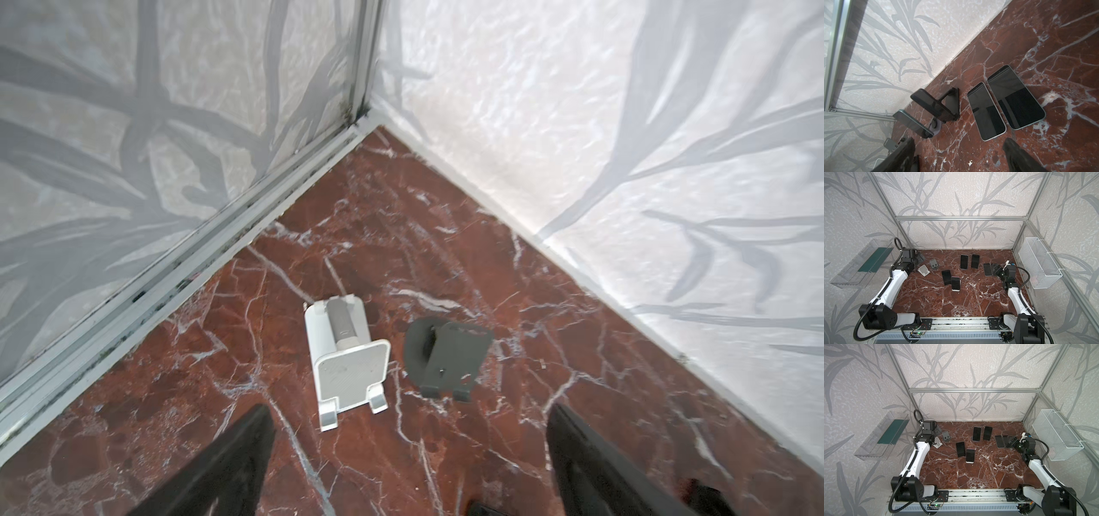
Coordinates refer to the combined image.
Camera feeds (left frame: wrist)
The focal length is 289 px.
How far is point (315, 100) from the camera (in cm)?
43.5
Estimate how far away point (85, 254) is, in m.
0.274
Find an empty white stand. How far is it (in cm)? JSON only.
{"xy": [350, 362], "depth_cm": 25.0}
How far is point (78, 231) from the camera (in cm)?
25.7
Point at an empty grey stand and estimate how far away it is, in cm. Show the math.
Position in the image: (447, 355)
Opposite edges: (436, 398), (453, 320)
Apparent span = sqrt((453 - 436)**2 + (398 - 320)**2) = 80 px
Real span ~ 8.6 cm
Depth = focal length * real span / apparent span = 289 * 8.6 / 80 = 31.1 cm
